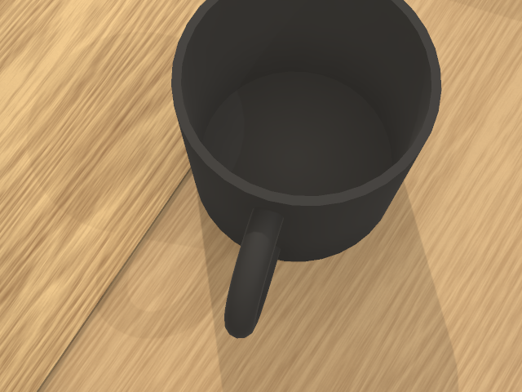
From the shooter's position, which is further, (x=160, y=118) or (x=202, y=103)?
(x=160, y=118)

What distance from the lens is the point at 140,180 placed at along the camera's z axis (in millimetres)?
293

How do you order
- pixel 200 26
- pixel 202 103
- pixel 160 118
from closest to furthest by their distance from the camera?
pixel 200 26 < pixel 202 103 < pixel 160 118

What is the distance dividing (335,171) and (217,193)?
7.0 centimetres

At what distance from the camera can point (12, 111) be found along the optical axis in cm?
30.2

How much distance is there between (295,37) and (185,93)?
0.202ft

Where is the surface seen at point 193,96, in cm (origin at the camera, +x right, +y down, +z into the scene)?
(-2.3, -3.5, 25.5)

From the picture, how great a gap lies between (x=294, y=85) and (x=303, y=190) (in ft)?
0.149

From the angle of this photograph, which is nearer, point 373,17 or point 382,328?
point 373,17

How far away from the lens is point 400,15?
0.233m

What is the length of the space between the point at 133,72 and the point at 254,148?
0.062 metres

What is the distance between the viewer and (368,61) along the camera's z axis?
273 mm

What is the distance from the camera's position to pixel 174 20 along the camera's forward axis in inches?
12.39

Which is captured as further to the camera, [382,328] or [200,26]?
[382,328]

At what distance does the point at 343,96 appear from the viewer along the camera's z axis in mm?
299

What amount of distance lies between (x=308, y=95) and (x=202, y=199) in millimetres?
63

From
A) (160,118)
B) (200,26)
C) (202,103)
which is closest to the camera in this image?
(200,26)

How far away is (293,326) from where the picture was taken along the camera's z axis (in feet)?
0.912

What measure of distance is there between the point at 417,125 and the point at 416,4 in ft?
0.334

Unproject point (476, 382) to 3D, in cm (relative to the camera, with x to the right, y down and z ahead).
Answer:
(8.0, 6.9, 27.2)

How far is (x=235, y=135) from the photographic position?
29.4 cm

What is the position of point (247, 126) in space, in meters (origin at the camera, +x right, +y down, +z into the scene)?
(-0.005, -0.028, 0.295)

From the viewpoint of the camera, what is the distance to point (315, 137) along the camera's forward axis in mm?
294
